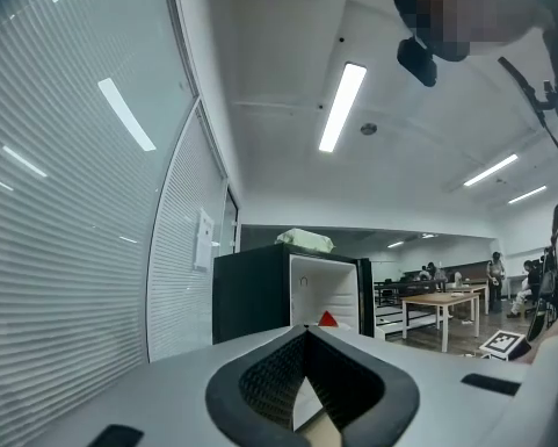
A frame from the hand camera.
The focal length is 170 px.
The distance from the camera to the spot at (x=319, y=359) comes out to 0.3 feet.
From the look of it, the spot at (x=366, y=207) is 10.7 feet from the camera.
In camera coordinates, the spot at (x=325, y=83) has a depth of 6.6 feet.
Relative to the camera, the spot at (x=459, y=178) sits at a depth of 9.9 feet.
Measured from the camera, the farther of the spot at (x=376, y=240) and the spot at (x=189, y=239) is the spot at (x=376, y=240).
